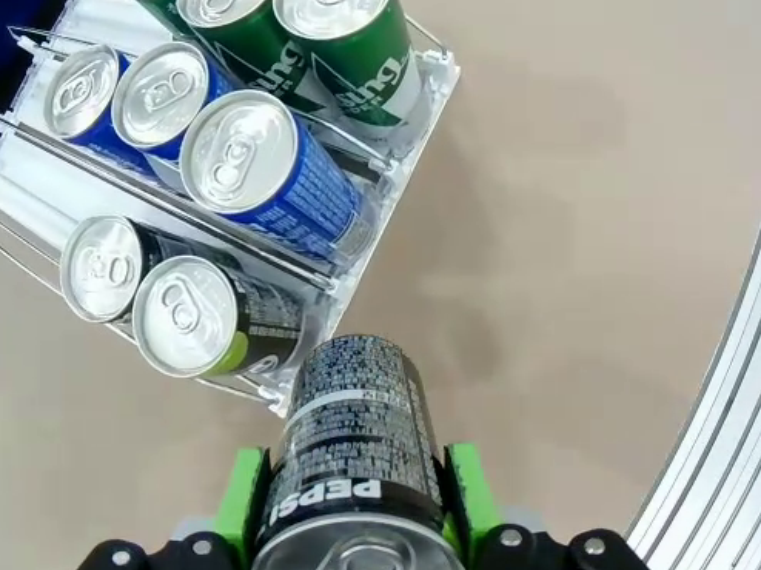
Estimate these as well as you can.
Query: Looking at the can @ (253,165), how wide is it? No need to be exact.
Result: Somewhere near 5cm.
Query: Where along the depth axis is the can @ (253,165), counting from the camera? No need to be exact.
Result: I'd estimate 21cm.
